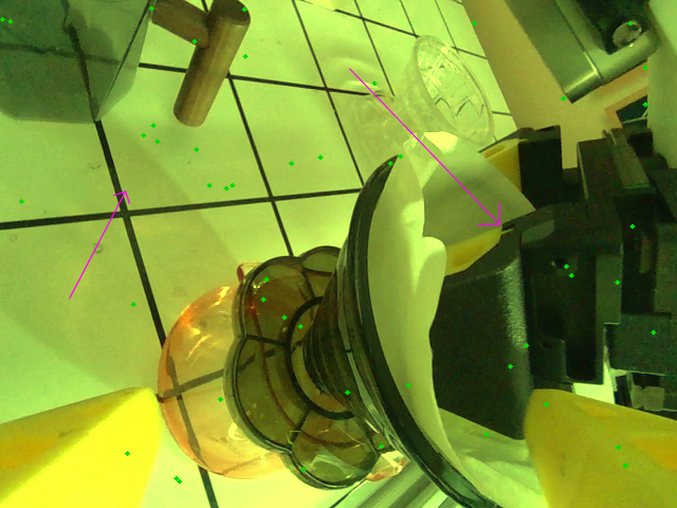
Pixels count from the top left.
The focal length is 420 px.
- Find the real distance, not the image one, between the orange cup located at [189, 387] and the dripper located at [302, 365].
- Best guess: 9.7 centimetres.
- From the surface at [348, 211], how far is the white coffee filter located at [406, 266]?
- Estimated: 26.0 centimetres.
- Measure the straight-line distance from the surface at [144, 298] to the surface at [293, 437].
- approx 12.2 centimetres
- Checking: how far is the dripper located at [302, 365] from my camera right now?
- 15.6 centimetres from the camera.
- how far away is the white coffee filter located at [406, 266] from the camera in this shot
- It's about 8.6 centimetres away.
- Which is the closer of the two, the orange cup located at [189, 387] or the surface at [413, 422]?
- I'd say the surface at [413, 422].
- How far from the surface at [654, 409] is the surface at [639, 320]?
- Approximately 3.5 centimetres.
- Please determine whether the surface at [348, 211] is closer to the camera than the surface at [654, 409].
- No.
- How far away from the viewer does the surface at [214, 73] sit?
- It's about 22.4 centimetres away.
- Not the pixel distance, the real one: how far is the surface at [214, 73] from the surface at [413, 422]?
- ~20.9 centimetres
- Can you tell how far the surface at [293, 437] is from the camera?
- Its depth is about 14.7 centimetres.
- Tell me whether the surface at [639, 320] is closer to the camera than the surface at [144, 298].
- Yes.
